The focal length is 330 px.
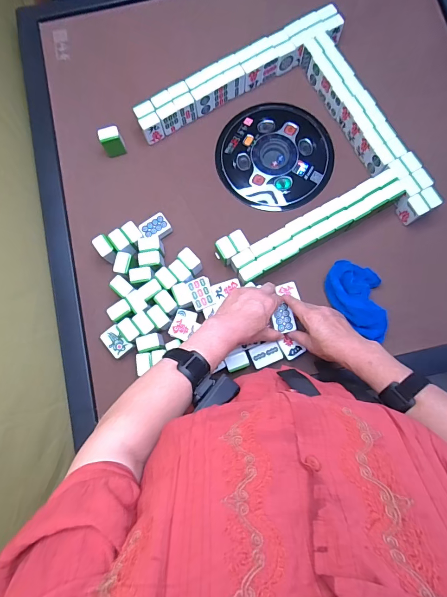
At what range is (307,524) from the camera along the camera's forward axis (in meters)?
0.23

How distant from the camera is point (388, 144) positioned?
615 millimetres

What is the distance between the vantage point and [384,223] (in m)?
0.66

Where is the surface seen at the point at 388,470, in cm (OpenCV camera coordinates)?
(12.6, 13.2, 25.6)

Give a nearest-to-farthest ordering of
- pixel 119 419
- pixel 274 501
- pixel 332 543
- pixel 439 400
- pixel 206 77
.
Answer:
pixel 332 543
pixel 274 501
pixel 119 419
pixel 439 400
pixel 206 77

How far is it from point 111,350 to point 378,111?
656 millimetres

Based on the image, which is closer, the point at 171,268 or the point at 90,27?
the point at 171,268

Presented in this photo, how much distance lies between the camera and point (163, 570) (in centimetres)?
20.4

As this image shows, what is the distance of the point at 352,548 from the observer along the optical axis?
8.08 inches

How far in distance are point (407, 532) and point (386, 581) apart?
0.140 feet

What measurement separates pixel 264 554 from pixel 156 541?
0.07 m

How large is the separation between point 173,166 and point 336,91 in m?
0.34

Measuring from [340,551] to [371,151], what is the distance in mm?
638

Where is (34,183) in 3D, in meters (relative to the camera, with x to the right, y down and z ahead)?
(-0.366, -0.223, 0.647)

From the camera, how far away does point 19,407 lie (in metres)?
0.48

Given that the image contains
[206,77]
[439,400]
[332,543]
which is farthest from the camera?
[206,77]

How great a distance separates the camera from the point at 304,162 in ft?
2.19

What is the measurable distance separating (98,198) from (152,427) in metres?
0.49

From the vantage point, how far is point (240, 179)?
2.172 feet

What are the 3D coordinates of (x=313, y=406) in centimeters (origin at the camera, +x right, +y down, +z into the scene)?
(8.4, 10.1, 31.2)

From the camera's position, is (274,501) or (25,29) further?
(25,29)

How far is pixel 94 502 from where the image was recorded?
25.8cm

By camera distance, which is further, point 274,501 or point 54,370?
point 54,370
